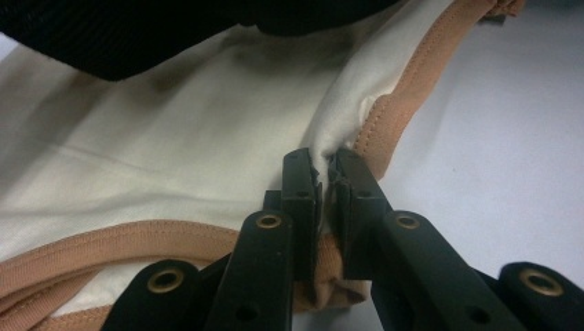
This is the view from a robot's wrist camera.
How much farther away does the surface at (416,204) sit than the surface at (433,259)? approximately 1.6 inches
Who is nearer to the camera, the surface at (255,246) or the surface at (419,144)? the surface at (255,246)
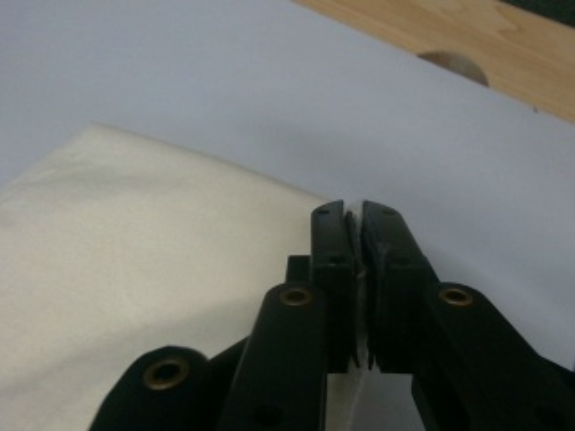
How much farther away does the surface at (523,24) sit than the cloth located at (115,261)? approximately 3.1 inches
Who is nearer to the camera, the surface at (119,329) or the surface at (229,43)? the surface at (119,329)
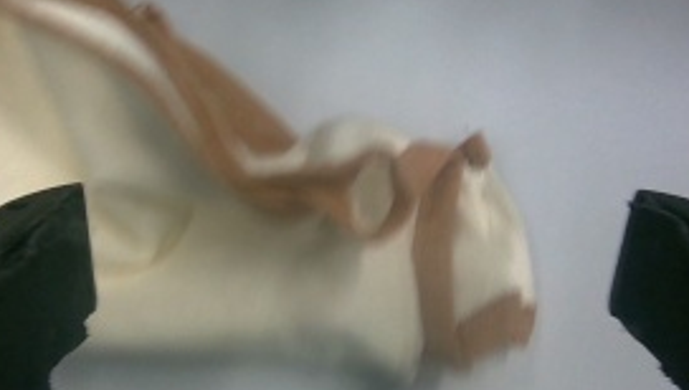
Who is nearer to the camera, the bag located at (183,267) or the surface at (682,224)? the surface at (682,224)
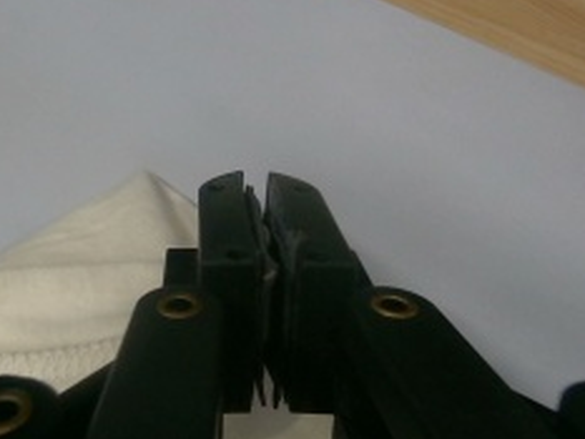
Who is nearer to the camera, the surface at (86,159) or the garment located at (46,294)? the garment located at (46,294)
